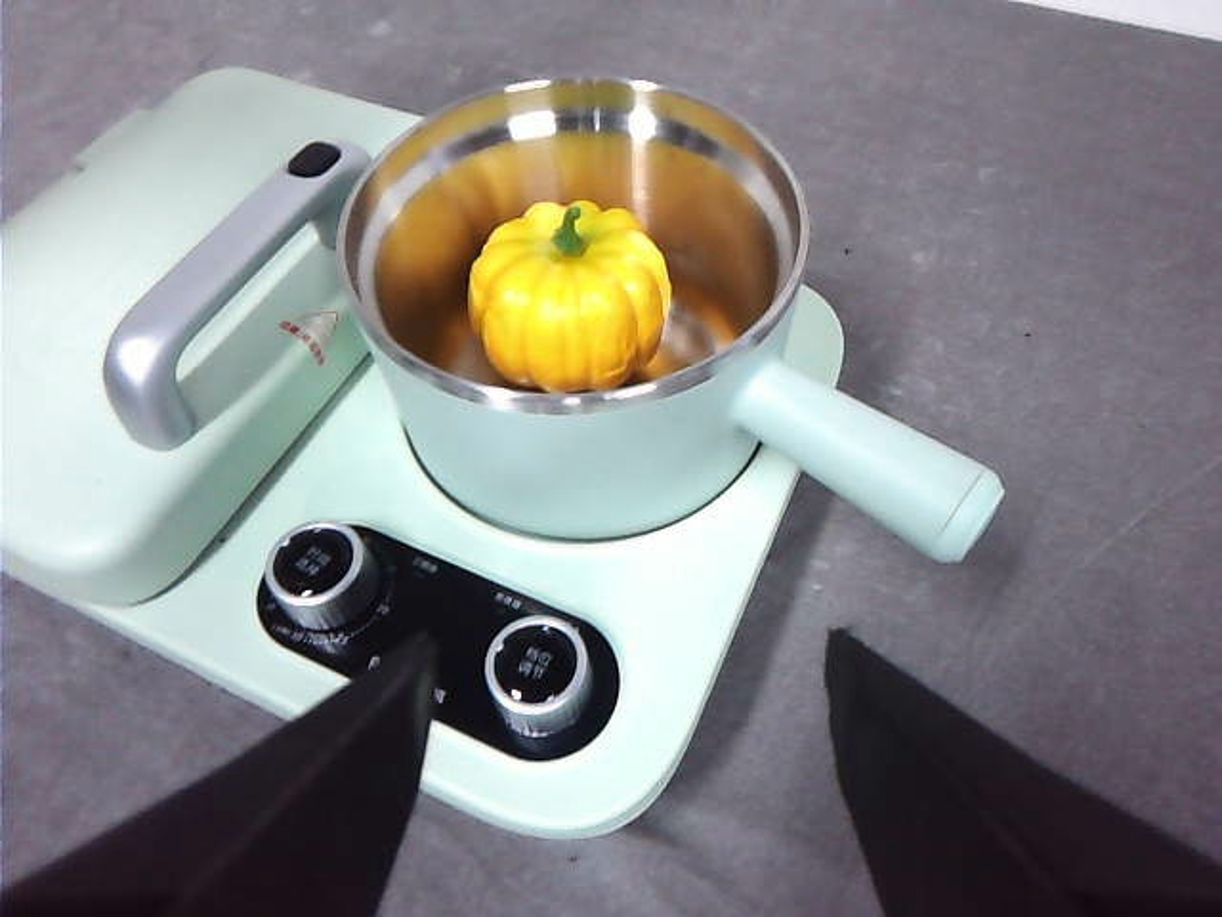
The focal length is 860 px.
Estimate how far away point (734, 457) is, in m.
0.311
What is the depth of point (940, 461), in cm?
25.6
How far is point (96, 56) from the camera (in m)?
0.614
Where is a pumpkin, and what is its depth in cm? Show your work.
Location: (569, 298)
Edges: (468, 297), (673, 297)
Apparent size = 673 - 468 = 205 px
Actual size ≈ 8.0 cm
Depth = focal length · actual size / apparent size = 860 · 8.0 / 205 = 33.6 cm
